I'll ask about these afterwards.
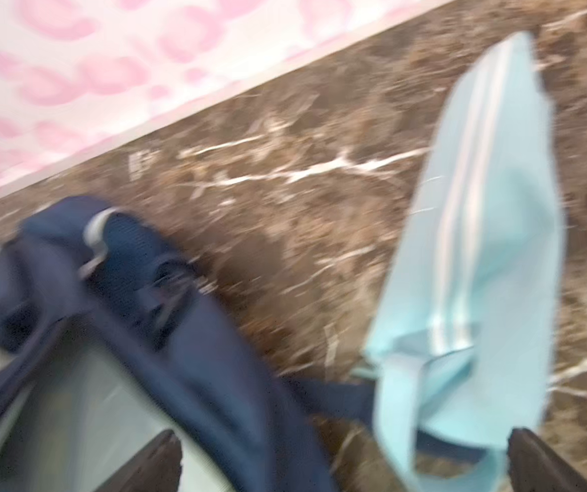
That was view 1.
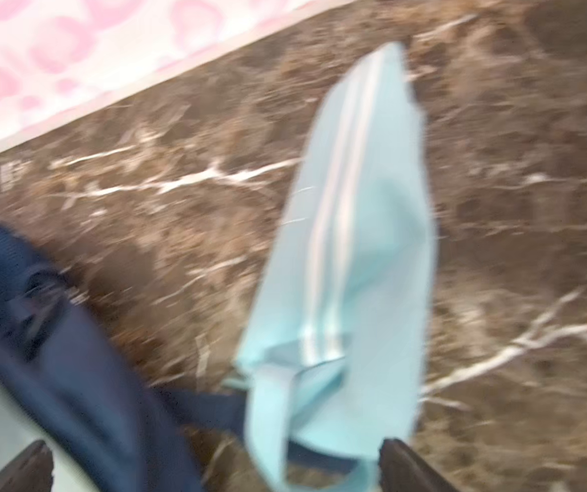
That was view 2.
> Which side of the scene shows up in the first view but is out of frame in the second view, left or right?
Left
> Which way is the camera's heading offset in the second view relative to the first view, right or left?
Right
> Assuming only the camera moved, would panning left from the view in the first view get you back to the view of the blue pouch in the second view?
No
